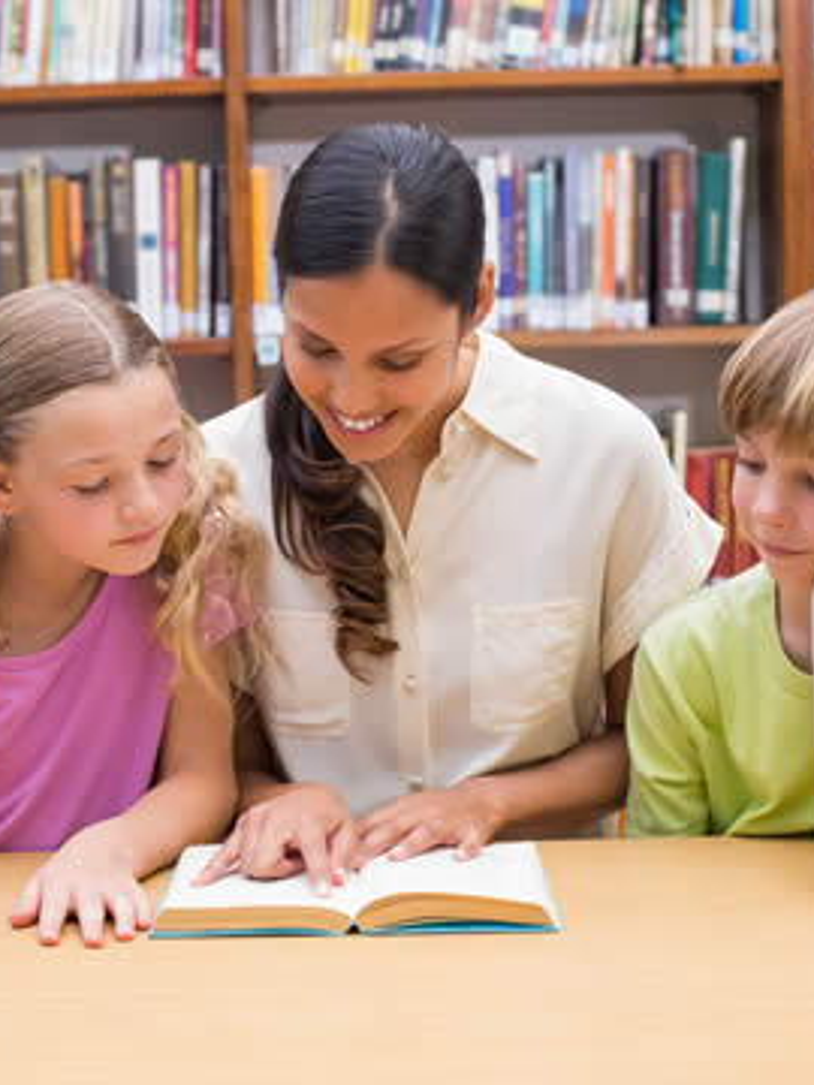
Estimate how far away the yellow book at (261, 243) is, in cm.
255.5
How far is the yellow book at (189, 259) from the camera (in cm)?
258.6
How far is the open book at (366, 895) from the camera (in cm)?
115.8
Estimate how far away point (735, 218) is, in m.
2.58
